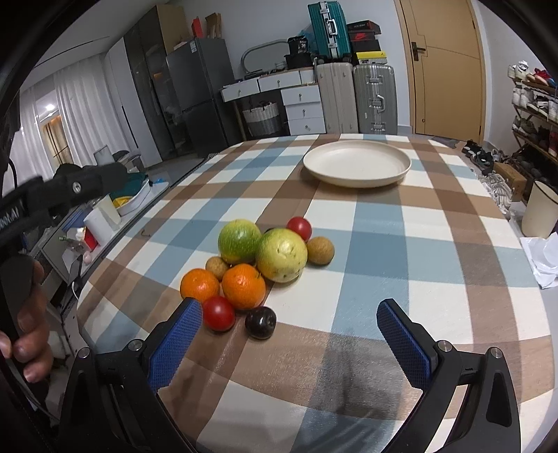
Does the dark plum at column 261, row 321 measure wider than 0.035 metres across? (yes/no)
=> no
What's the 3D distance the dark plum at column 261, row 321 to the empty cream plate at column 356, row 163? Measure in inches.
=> 13.1 inches
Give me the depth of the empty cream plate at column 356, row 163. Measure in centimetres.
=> 37.0 centimetres
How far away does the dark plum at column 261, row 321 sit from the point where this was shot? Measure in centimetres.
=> 15.9 centimetres
